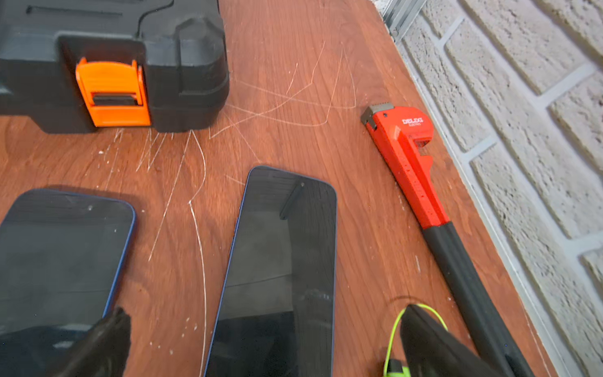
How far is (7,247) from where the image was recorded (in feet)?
0.44

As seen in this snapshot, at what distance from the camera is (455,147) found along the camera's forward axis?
375 millimetres

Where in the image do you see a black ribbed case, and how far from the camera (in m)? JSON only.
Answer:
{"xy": [59, 12], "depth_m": 0.126}

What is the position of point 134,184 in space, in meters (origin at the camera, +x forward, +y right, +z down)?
(0.176, -0.116, -0.003)

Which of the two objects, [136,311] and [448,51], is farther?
[448,51]

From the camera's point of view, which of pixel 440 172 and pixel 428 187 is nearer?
pixel 428 187

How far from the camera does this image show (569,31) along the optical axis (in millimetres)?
258

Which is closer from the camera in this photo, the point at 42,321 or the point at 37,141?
the point at 42,321

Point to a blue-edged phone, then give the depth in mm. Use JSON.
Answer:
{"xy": [278, 264], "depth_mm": 178}

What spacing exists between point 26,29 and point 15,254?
0.11 m

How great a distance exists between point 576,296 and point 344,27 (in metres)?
0.34

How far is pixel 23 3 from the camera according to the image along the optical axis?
12.1 centimetres

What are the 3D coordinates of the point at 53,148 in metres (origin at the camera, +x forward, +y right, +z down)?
(0.167, -0.172, -0.025)

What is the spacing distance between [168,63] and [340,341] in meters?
0.18

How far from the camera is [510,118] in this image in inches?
12.18

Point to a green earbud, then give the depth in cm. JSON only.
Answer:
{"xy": [392, 374], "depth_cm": 17.7}

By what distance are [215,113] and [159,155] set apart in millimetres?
51

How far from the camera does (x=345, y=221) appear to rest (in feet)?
0.73

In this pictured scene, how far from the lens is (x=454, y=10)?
368mm

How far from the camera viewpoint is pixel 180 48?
14.8 centimetres

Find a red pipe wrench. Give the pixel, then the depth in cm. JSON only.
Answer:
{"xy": [408, 154], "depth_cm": 26.3}
